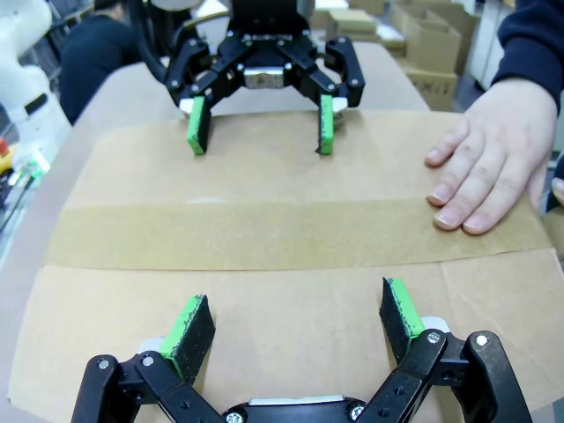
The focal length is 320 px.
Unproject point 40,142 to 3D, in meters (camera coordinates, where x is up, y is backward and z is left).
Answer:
(0.157, -0.503, 0.490)

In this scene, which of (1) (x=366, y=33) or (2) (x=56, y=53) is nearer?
(1) (x=366, y=33)

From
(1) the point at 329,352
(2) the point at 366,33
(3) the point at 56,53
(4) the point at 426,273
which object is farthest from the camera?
(3) the point at 56,53

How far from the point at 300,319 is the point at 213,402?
5.6 centimetres

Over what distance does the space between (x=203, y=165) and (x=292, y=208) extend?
0.07 meters

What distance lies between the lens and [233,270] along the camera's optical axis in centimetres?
16.5

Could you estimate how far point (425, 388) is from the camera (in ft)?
0.24

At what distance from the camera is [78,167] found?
395mm

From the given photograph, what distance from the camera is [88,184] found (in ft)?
0.69

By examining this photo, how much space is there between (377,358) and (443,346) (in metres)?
0.05

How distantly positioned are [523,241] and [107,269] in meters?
0.26

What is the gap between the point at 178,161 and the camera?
0.724 feet

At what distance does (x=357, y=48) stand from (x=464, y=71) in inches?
93.99

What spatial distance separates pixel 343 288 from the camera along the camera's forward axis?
0.510ft

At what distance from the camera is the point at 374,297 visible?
151 mm

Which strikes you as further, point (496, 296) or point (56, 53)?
point (56, 53)

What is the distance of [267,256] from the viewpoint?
16.9cm

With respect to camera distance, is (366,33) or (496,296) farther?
(366,33)

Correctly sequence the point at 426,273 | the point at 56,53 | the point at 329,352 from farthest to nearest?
the point at 56,53, the point at 426,273, the point at 329,352

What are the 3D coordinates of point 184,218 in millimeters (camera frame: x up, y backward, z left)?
(1, -188, 59)

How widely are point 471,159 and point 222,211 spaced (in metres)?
0.17

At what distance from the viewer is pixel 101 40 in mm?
1318

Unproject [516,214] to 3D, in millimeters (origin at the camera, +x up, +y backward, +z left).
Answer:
(4, -177, -158)
